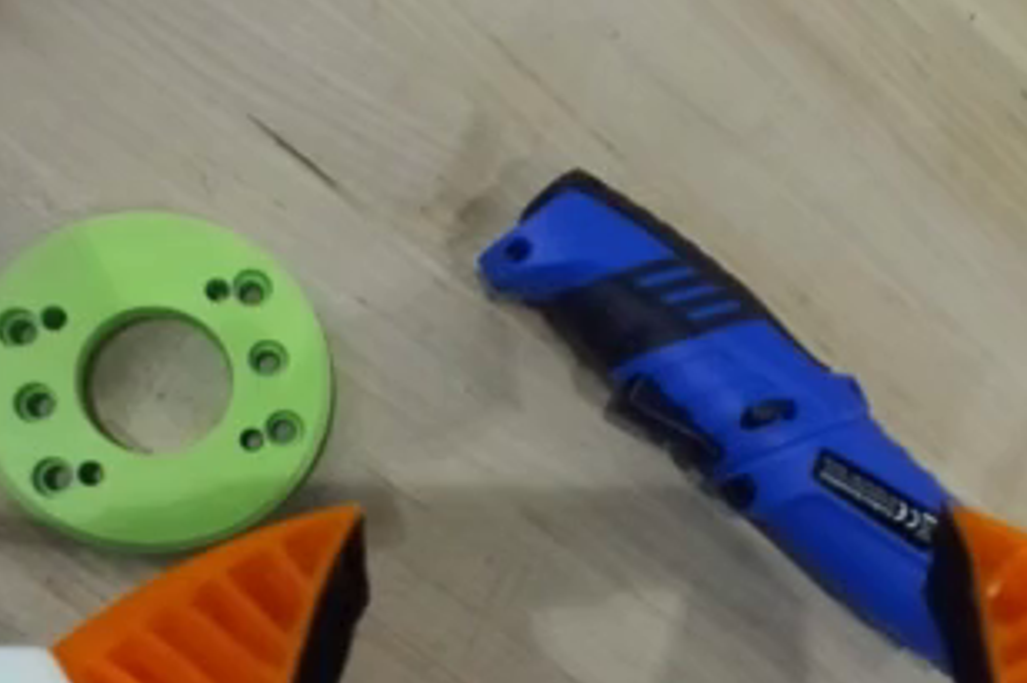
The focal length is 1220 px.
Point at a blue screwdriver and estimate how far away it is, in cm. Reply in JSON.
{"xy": [741, 438], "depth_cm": 32.3}
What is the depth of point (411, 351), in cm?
34.6
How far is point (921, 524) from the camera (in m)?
0.314
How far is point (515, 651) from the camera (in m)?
0.352
